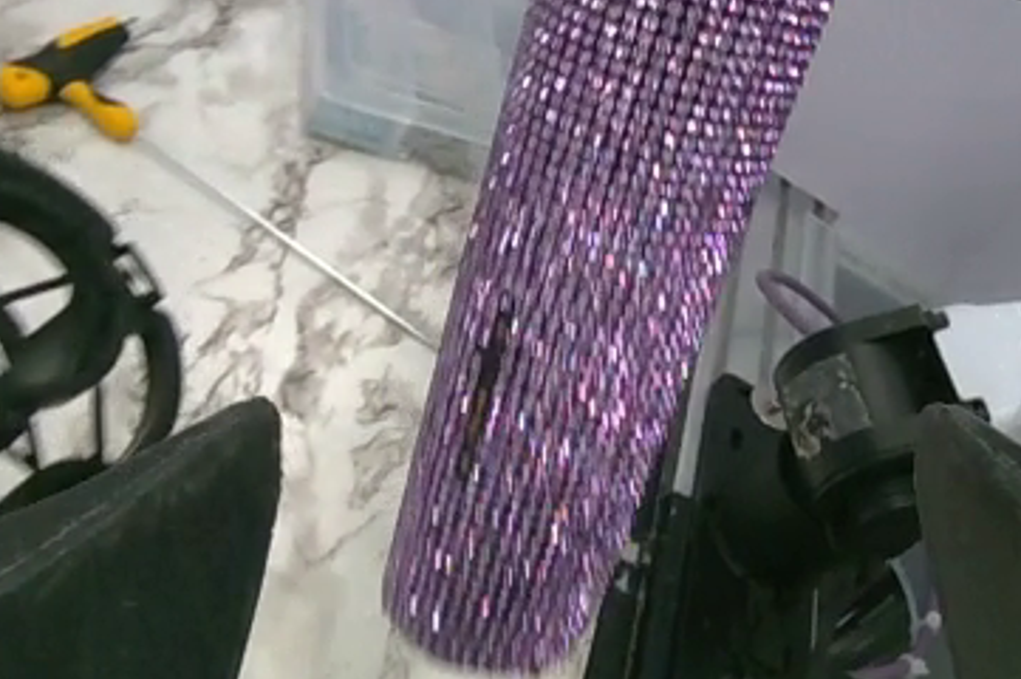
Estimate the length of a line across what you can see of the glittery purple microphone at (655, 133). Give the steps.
Real size ≈ 3.7 cm
Opposite edges: (507, 95), (770, 163)
Size in the image = √((770 − 507)² + (163 − 95)²) = 272 px
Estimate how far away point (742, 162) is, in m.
0.15
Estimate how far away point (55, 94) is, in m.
0.48
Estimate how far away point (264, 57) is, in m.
0.58
